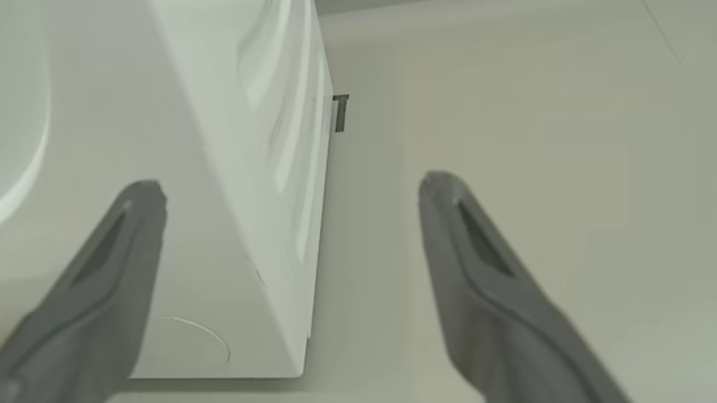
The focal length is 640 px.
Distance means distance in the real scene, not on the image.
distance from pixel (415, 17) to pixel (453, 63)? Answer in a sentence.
The distance is about 136 millimeters.
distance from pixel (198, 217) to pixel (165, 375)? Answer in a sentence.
The distance is about 232 millimeters.
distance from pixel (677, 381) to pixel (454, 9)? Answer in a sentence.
The distance is about 616 millimeters.
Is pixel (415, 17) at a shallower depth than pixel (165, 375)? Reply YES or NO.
NO
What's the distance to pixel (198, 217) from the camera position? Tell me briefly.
Maybe 425 millimeters.
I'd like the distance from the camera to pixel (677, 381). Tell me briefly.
Roughly 566 millimeters from the viewpoint.
